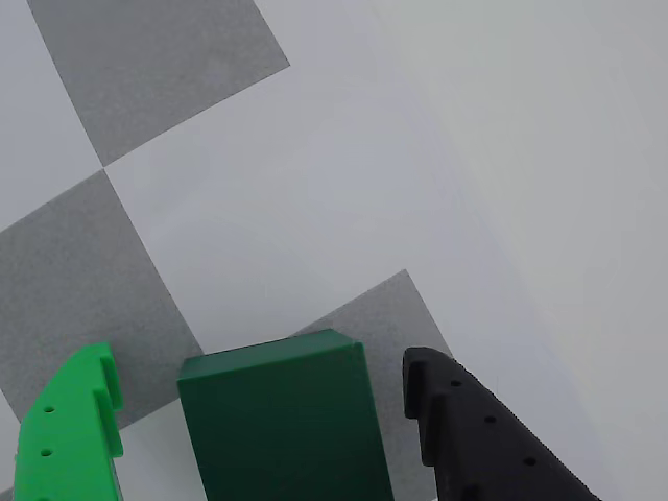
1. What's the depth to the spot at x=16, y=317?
Roughly 16.2 centimeters.
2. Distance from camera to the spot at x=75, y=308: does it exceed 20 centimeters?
No.
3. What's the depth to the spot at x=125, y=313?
Roughly 16.3 centimeters.
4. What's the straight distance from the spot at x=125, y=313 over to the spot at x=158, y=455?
Roughly 2.6 centimeters.
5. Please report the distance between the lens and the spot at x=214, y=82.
Roughly 16.5 centimeters.
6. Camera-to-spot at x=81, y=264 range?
Roughly 16.3 centimeters.
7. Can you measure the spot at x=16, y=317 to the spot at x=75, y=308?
Roughly 1.0 centimeters.
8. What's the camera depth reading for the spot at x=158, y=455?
Roughly 16.4 centimeters.
